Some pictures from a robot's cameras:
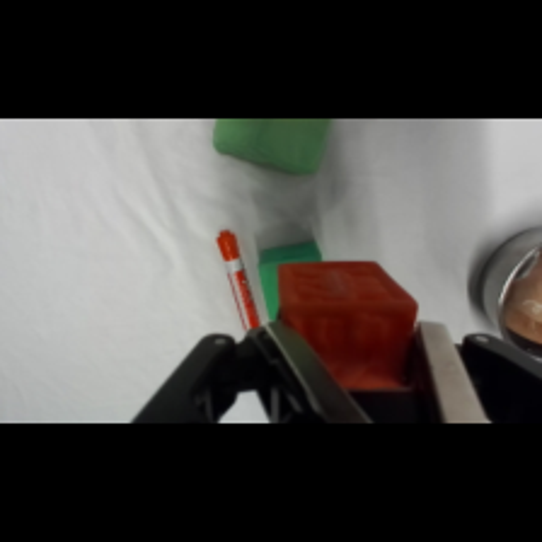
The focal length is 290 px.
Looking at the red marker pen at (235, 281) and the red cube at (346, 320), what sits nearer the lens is the red cube.
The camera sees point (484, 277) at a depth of 29.0 cm.
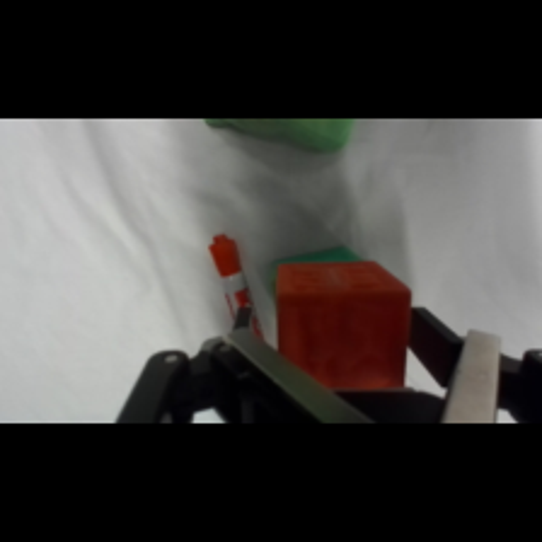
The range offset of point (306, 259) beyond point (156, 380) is 12.0 cm.
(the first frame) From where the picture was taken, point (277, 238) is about 29.4 cm away.
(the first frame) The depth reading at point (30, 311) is 33.0 cm.
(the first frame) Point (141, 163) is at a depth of 27.7 cm.
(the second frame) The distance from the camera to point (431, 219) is 20.6 cm.
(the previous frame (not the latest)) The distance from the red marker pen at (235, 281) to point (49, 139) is 21.9 cm.
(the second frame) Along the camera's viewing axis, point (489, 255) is 21.1 cm out.
